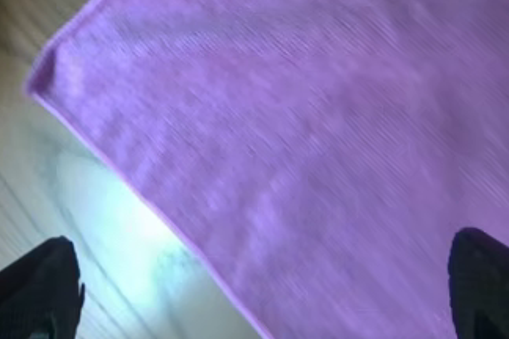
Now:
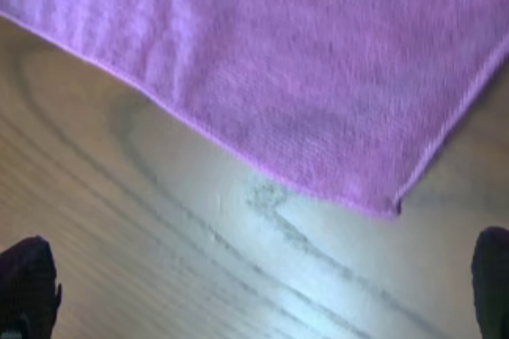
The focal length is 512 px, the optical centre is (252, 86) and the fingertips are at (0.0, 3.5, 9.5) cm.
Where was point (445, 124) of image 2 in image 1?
out of view
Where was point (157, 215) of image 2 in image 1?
out of view
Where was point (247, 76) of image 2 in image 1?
[311, 293]
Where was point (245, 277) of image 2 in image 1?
out of view
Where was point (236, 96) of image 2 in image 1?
[295, 305]
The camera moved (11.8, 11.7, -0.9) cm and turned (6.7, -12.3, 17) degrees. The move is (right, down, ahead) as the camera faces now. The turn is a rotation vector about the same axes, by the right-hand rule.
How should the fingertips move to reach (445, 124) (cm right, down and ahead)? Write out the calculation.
Same point in image 1: out of view, so can't triangulate
Estimated depth ≈ 19.6 cm
Right of the camera = (x - centre x) * depth / focal length = (445 - 252) * 19.6 / 512 = 7.4 cm
Down from the camera = (y - centre y) * depth / focal length = (124 - 86) * 19.6 / 512 = 1.5 cm
From the fingertips = (right, down, depth) - fingertips = (7.4, 1.5, 19.6) - (0.0, 3.5, 9.5) = (7.4, -2.0, 10.1) cm
If I closed now, would that point be between the fingertips? no
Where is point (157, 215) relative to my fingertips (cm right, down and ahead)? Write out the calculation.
Same point in image 1: out of view, so can't triangulate
Estimated depth ≈ 26.5 cm
Right of the camera = (x - centre x) * depth / focal length = (157 - 252) * 26.5 / 512 = -4.9 cm
Down from the camera = (y - centre y) * depth / focal length = (215 - 86) * 26.5 / 512 = 6.7 cm
From the fingertips = (right, down, depth) - fingertips = (-4.9, 6.7, 26.5) - (0.0, 3.5, 9.5) = (-4.9, 3.2, 17.0) cm
If I closed now, would that point be between the fingertips? no
